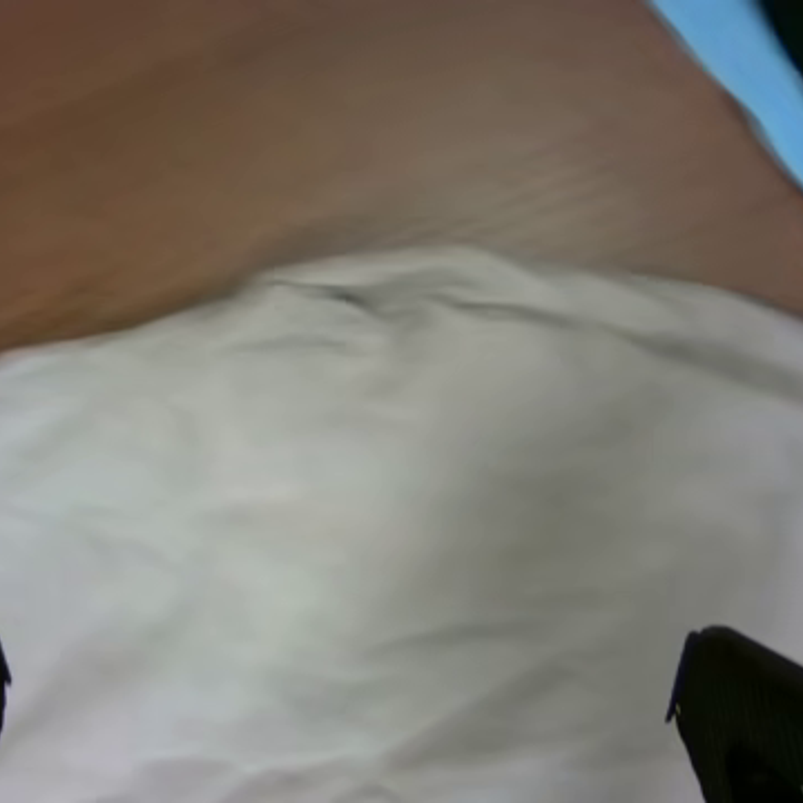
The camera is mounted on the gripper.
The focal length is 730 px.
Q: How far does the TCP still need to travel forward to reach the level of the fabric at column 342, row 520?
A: 21.8 centimeters
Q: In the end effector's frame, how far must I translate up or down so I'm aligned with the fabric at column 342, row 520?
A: down: 12.5 centimeters
